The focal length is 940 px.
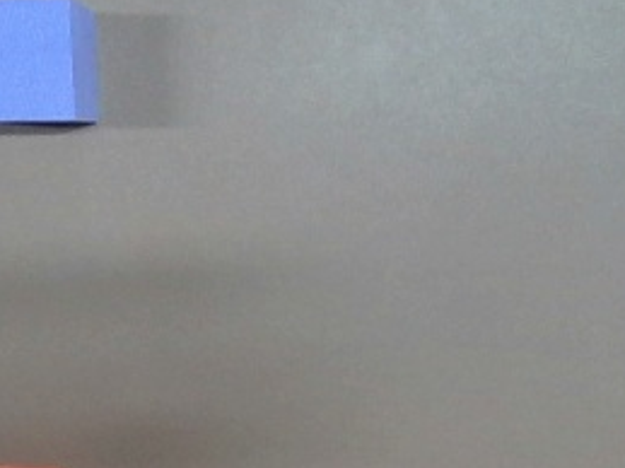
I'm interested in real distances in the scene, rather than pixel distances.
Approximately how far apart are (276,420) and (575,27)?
28.1cm

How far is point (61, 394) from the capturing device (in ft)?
1.83

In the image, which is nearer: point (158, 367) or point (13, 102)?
point (13, 102)

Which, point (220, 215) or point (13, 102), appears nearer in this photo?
point (13, 102)

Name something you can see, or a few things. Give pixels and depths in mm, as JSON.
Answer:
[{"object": "purple block", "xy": [20, 59], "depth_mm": 472}]

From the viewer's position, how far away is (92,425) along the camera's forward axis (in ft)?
1.84

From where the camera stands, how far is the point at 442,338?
21.97 inches

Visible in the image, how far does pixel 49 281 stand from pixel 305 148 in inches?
6.66

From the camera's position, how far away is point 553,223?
55.1 cm

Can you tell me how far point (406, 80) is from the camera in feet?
1.77

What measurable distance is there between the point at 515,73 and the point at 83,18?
23.6 centimetres

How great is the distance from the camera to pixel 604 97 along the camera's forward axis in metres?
0.54

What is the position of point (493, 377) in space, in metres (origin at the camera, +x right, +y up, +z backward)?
(0.109, -0.087, -0.561)

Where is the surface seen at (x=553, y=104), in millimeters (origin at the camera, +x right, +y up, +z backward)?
(135, 70, -543)

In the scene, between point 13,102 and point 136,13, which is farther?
point 136,13

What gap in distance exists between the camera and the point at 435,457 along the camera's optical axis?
1.860ft

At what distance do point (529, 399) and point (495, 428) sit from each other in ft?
0.09

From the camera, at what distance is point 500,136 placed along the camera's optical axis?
21.42 inches
